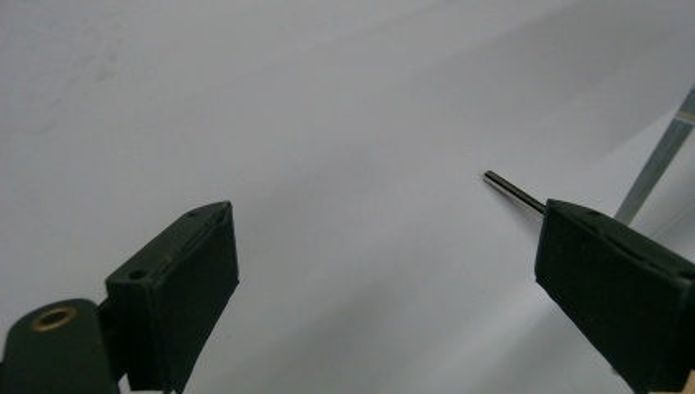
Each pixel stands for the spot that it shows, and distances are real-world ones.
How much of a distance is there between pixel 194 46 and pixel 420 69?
0.556ft

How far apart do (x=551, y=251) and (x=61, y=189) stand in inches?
9.20

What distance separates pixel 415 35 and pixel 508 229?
0.551 feet

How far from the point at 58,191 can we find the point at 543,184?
259 mm

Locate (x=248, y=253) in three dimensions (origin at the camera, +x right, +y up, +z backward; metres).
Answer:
(-0.047, -0.026, -0.167)

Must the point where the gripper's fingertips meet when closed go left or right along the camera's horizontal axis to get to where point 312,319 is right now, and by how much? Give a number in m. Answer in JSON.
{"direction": "left", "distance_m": 0.024}

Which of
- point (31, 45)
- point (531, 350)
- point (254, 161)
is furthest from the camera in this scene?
point (31, 45)

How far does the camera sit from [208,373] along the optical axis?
0.453ft

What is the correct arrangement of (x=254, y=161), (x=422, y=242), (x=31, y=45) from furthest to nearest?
(x=31, y=45)
(x=254, y=161)
(x=422, y=242)

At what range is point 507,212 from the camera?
0.573ft

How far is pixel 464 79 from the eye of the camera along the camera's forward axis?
23.3cm

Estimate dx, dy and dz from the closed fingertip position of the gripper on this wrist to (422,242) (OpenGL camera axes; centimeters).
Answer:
(2.5, -1.4, -5.4)

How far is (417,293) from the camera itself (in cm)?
15.4

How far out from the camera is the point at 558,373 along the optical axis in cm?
13.3

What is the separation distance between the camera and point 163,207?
184 millimetres

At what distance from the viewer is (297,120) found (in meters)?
0.22

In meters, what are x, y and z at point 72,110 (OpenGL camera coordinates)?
(-0.180, 0.056, -0.230)

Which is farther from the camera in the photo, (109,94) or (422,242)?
(109,94)

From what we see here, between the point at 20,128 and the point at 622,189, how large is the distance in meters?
0.35

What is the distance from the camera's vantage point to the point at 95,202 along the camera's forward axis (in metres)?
0.19

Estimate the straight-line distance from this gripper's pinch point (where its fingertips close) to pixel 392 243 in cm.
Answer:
5.7

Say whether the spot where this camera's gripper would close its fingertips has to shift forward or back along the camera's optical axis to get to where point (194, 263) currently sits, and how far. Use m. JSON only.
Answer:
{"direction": "back", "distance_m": 0.040}

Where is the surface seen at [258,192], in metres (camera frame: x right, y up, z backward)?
(-0.047, 0.002, -0.187)

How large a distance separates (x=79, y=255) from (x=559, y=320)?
0.22m

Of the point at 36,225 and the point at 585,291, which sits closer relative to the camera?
the point at 585,291

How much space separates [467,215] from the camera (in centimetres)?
17.5

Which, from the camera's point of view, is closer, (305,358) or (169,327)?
(169,327)
